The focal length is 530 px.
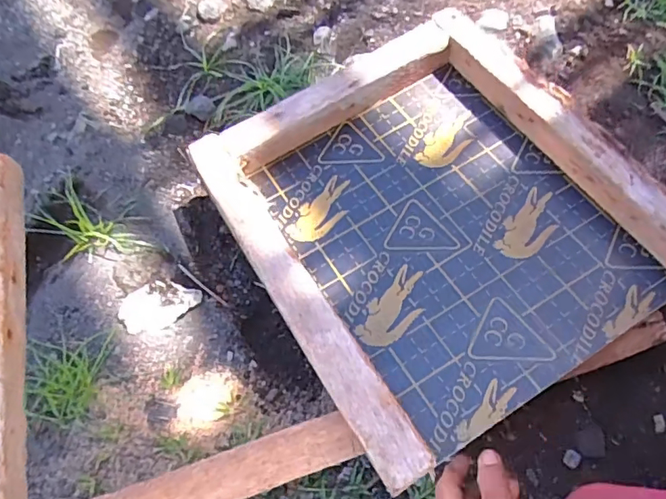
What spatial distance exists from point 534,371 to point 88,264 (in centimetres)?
56.8

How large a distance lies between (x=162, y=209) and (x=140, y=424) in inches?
12.13

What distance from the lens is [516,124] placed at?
0.708m

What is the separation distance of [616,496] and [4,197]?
646 mm

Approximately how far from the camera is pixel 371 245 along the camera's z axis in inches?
25.89

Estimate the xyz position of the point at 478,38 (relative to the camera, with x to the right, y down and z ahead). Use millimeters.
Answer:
(203, -293, 737)

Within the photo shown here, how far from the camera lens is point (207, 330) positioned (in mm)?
688

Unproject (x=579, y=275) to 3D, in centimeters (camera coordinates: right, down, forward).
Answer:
(28.5, 3.0, 59.2)

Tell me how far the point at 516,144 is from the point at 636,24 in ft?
1.110

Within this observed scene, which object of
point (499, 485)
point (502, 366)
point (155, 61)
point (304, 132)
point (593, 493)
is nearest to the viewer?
point (499, 485)

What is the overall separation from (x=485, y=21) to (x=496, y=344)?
1.823ft

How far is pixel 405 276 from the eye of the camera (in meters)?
0.629

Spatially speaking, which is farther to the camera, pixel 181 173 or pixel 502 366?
pixel 181 173

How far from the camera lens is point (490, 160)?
0.695 metres

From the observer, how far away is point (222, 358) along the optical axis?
673mm

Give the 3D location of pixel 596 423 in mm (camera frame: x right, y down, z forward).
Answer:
(307, 203, 587)

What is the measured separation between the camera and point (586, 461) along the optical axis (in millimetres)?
572

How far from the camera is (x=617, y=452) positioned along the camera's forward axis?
569mm

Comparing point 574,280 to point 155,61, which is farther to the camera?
point 155,61

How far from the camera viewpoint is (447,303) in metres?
0.598

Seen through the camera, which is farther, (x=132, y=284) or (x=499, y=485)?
(x=132, y=284)

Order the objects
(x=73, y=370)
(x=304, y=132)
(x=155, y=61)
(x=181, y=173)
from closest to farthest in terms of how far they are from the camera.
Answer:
(x=73, y=370)
(x=304, y=132)
(x=181, y=173)
(x=155, y=61)

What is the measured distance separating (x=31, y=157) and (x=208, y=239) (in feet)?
0.937
